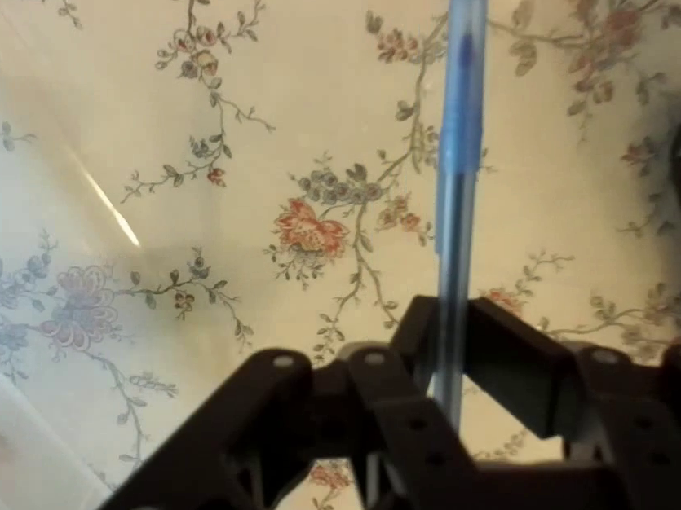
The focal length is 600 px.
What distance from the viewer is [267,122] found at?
0.920 ft

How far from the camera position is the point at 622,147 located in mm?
297

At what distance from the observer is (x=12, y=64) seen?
0.26 metres

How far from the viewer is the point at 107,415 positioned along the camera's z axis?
311mm

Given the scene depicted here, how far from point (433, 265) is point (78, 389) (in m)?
0.19

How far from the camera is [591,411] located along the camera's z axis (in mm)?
102

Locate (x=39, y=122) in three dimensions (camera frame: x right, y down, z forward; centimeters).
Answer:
(-13.4, -5.9, 26.8)

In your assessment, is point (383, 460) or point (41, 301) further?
point (41, 301)

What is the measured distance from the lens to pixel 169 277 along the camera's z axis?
30.1cm

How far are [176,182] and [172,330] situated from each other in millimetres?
77

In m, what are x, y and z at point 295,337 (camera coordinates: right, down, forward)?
(-0.024, 0.044, 0.321)

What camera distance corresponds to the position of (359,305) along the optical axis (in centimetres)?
31.7

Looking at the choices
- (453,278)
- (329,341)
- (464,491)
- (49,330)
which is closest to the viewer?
(464,491)

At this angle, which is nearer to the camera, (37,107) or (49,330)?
(37,107)

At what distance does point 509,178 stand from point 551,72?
0.174 feet

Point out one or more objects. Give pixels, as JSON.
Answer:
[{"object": "slim clear-and-blue pen", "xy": [462, 138]}]

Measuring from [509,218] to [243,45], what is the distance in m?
0.15

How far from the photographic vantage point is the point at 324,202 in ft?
0.97
